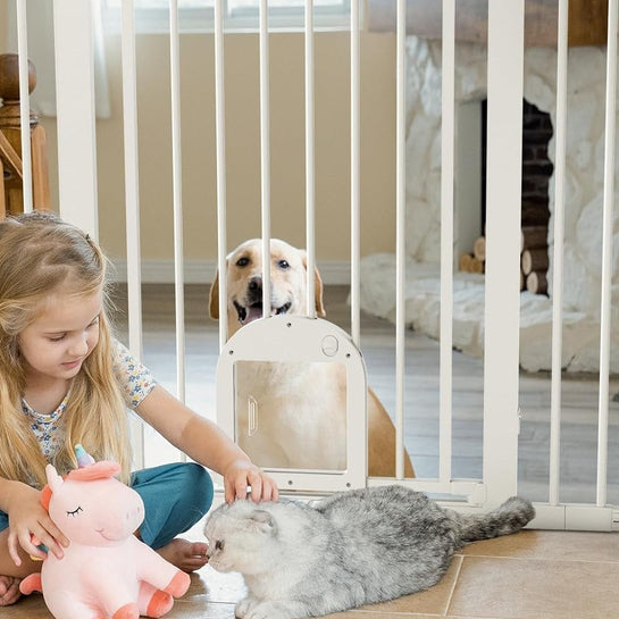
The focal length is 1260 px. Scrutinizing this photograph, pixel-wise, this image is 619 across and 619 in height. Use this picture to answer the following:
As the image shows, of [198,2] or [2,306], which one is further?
[198,2]

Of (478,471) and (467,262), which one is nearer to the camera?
(478,471)

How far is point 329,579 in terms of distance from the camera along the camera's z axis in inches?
67.4

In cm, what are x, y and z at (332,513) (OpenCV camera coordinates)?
(3, 29, 181)

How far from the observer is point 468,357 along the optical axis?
4370 millimetres

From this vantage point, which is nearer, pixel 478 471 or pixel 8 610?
pixel 8 610

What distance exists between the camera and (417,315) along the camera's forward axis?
16.0 ft

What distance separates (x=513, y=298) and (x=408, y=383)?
1.99 m

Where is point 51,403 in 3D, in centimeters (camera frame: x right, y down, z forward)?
(-39, 14, 188)

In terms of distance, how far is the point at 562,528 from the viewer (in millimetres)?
2069

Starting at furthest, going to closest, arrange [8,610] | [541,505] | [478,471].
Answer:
[478,471] > [541,505] > [8,610]

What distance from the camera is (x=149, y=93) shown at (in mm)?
5659

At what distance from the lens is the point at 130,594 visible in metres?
1.65

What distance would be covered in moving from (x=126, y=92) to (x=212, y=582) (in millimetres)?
792

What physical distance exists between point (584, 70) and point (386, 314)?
49.3 inches

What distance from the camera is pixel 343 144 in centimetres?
569

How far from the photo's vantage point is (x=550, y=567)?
190 centimetres

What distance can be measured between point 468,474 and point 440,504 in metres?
1.01

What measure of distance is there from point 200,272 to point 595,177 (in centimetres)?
210

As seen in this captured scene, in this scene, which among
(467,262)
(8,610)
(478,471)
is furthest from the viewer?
(467,262)

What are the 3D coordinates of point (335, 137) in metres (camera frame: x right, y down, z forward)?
(0.12, -0.77, 5.69)

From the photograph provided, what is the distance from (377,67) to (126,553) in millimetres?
4282

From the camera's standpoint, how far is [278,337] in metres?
2.06
